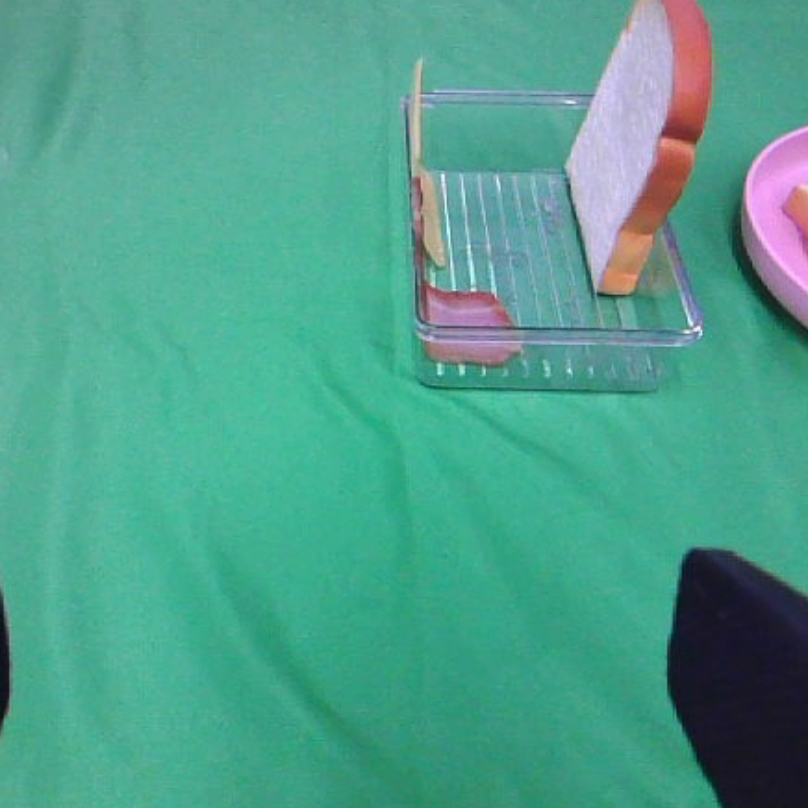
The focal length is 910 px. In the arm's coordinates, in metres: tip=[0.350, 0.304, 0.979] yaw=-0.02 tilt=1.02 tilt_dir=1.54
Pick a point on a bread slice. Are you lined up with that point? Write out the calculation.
Bread slice: at (631, 160)
Going straight down, the gripper lands: below the picture
Error right in the picture: about 0.156 m
Error up in the picture: about 0.321 m
Picture right, in the arm's axes = (cos(yaw), sin(yaw)) = (cos(-0.02), sin(-0.02)) = (1.000, -0.020)
Picture up, in the arm's axes = (-sin(yaw), cos(yaw)) = (0.020, 1.000)
Move = error right * picture right + error up * picture up = 0.156 * (1.000, -0.020) + 0.321 * (0.020, 1.000) = (0.162, 0.318) m
Target = tip + move = (0.350, 0.304) + (0.162, 0.318) = (0.512, 0.622) m
Length of the move = sqrt(0.162^2 + 0.318^2) = 0.357 m
Lined up (within 0.02 m)? 0.357 >= 0.02, so no
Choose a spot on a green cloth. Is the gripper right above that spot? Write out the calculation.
Green cloth: at (338, 612)
Going straight down, the gripper lands: below the picture
Error right in the picture: about 0.011 m
Error up in the picture: about 0.108 m
Picture right, in the arm's axes = (cos(yaw), sin(yaw)) = (cos(-0.02), sin(-0.02)) = (1.000, -0.020)
Picture up, in the arm's axes = (-sin(yaw), cos(yaw)) = (0.020, 1.000)
Move = error right * picture right + error up * picture up = 0.011 * (1.000, -0.020) + 0.108 * (0.020, 1.000) = (0.013, 0.108) m
Target = tip + move = (0.350, 0.304) + (0.013, 0.108) = (0.363, 0.412) m
Length of the move = sqrt(0.013^2 + 0.108^2) = 0.109 m
Lined up (within 0.02 m)? 0.109 >= 0.02, so no
